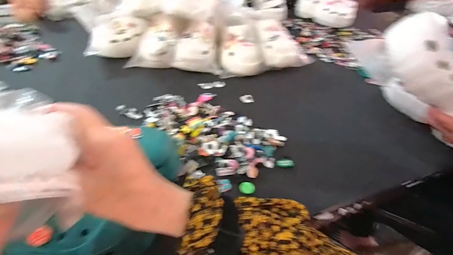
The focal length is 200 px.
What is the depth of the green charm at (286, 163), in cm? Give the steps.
Edges: (275, 163), (294, 163)
True size ≈ 4.2 cm
Size in the image = 294 - 275 = 19 px
Depth = focal length · true size / size in the image = 200 · 4.2 / 19 = 44.2 cm
